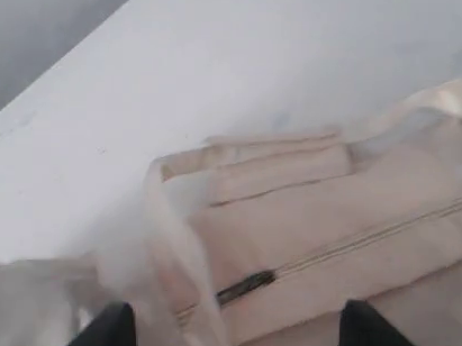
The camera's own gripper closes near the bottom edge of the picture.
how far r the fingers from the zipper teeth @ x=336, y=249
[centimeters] 27.1 centimeters
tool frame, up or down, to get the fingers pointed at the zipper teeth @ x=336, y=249 down
